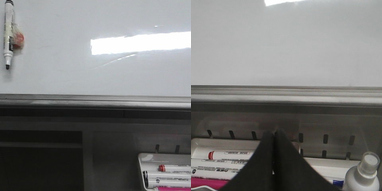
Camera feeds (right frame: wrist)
<question>Checking: how far is pixel <276, 92> from my camera right now?</question>
<answer>Roughly 21.8 cm.</answer>
<question>How far from the camera would you say pixel <372, 52> is?</question>
<answer>Its depth is about 21.1 cm.</answer>
<question>What's the as-the-crow-flies distance from pixel <276, 92> to pixel <323, 161>?</question>
<answer>~18.7 cm</answer>
<question>Estimate the camera's range to pixel <323, 161>.</question>
<answer>34.3 cm from the camera.</answer>
<question>Who's closer to the camera, pixel <259, 55> or pixel <191, 140>?</question>
<answer>Pixel <259, 55> is nearer the lens.</answer>
